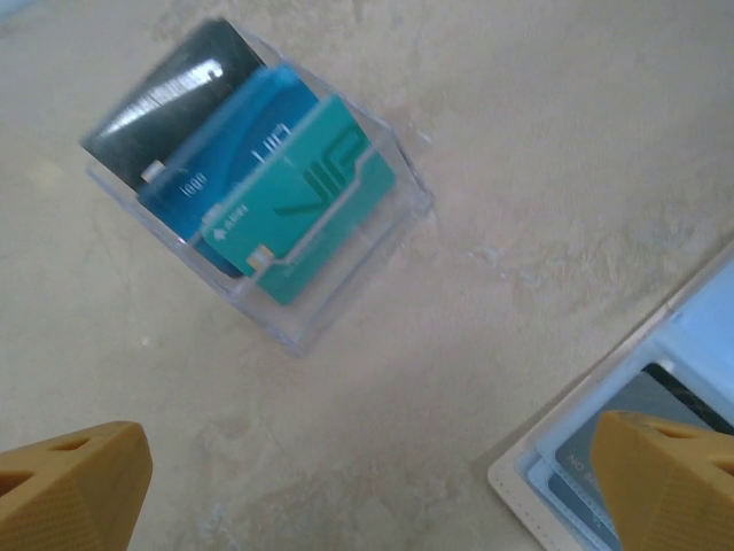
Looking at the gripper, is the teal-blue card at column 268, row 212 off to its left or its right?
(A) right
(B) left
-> (B)
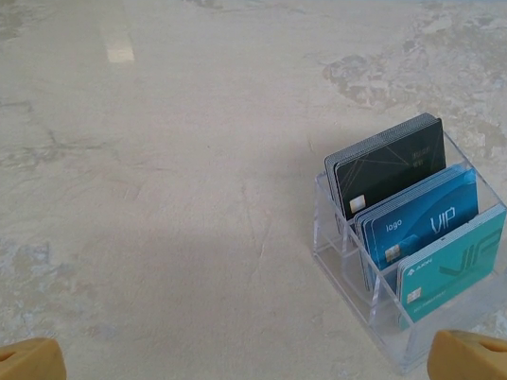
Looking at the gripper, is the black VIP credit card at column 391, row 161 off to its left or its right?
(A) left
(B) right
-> (B)
